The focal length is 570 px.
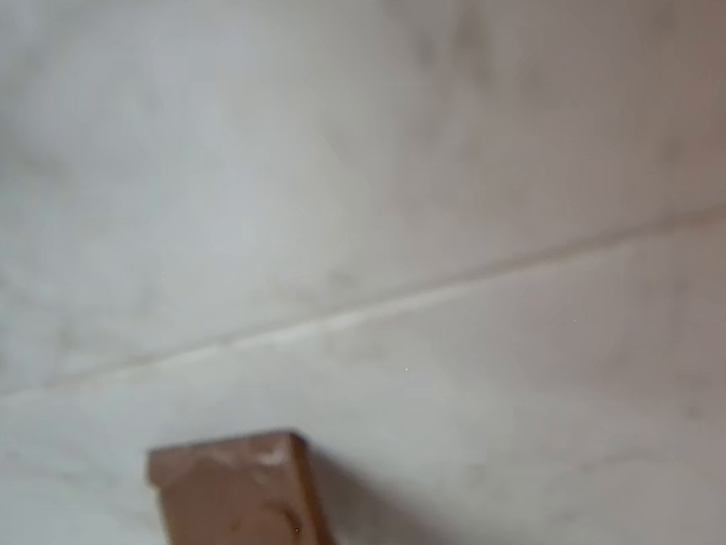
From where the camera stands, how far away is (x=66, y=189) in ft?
0.14

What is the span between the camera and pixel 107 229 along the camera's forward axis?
0.04 m

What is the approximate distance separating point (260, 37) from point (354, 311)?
0.02 metres

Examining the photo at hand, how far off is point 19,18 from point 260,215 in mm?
17

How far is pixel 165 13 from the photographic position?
0.04m

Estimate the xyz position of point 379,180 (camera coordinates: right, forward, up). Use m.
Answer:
(0.001, 0.037, 0.005)

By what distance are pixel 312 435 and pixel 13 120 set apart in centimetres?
3.3

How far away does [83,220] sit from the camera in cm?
4.4

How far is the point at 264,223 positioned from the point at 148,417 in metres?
0.03

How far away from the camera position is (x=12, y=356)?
0.06 metres

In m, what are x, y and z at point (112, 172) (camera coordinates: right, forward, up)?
(-0.016, 0.041, 0.006)

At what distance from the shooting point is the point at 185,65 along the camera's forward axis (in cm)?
3.6

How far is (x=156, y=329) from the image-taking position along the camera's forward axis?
0.05 metres

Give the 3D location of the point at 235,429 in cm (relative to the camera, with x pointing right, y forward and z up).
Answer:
(-1.2, 5.8, -1.5)

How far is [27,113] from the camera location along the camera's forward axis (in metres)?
0.04

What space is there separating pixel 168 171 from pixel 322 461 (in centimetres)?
3.2

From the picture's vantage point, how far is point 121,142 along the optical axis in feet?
0.13
